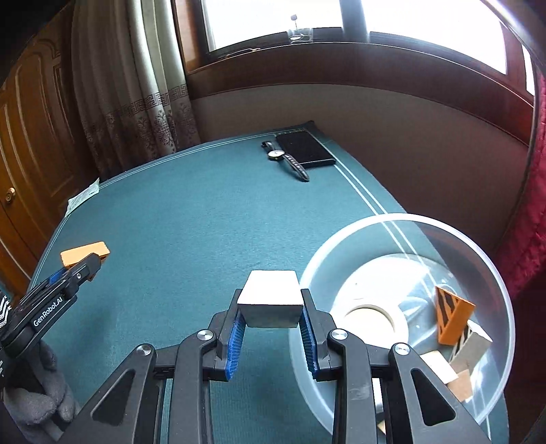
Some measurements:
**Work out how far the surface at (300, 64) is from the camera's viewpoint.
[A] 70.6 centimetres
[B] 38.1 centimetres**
[B] 38.1 centimetres

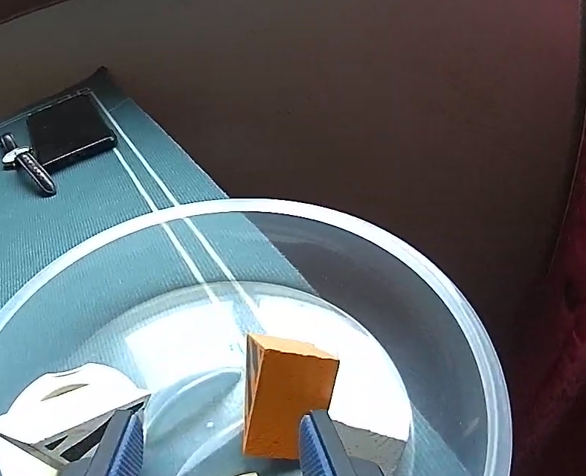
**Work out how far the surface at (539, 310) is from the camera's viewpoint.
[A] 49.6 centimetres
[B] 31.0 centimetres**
[A] 49.6 centimetres

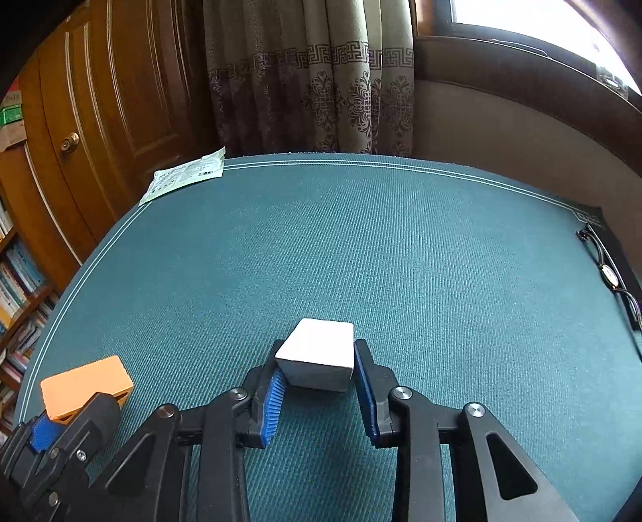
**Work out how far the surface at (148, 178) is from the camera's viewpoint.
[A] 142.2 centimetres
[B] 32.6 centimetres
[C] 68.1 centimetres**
[C] 68.1 centimetres

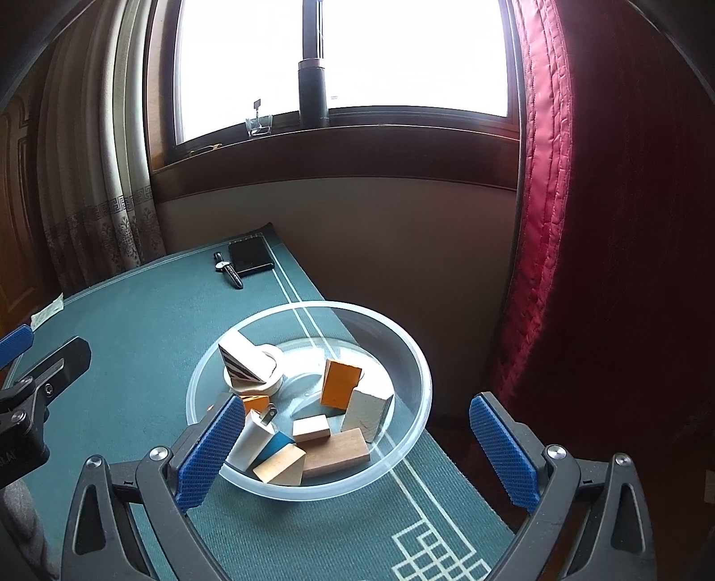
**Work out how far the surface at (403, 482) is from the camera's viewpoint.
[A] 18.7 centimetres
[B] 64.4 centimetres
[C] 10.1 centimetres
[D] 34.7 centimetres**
[A] 18.7 centimetres

